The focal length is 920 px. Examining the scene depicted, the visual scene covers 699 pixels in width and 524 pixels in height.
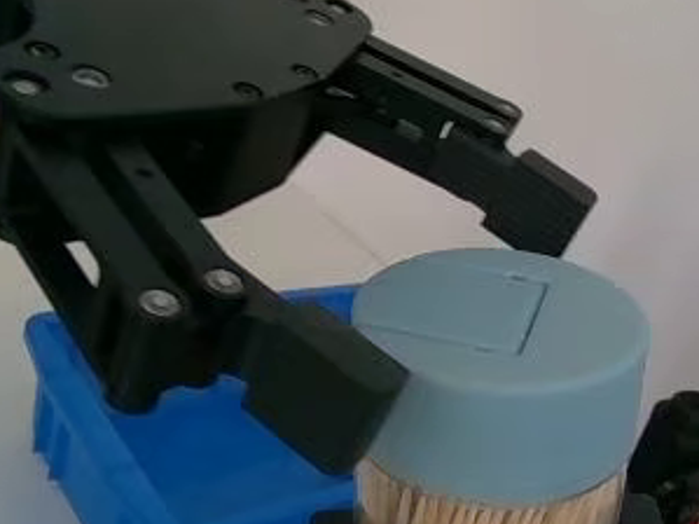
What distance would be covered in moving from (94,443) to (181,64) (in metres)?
0.298

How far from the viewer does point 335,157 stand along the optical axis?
2.868 feet

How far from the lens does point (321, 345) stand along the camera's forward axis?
13.8 centimetres

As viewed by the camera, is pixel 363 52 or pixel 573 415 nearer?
pixel 573 415

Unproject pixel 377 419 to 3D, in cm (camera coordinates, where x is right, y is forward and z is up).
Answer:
(0.5, 14.0, -2.4)

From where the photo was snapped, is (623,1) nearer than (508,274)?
No

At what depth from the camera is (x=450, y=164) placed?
0.648ft

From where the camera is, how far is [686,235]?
0.571m

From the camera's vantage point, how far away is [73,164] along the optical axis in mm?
138

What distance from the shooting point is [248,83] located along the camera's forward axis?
0.531ft

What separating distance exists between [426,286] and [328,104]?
0.059m

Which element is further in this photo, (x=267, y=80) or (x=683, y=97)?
(x=683, y=97)

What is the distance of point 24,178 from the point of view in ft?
0.467

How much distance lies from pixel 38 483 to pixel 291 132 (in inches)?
14.42

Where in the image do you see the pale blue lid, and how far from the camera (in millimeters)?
(501,333), 132 millimeters

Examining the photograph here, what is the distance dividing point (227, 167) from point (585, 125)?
510 mm

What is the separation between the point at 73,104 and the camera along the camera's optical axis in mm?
140

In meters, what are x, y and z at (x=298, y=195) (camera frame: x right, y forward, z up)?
(-0.047, 0.897, 0.064)
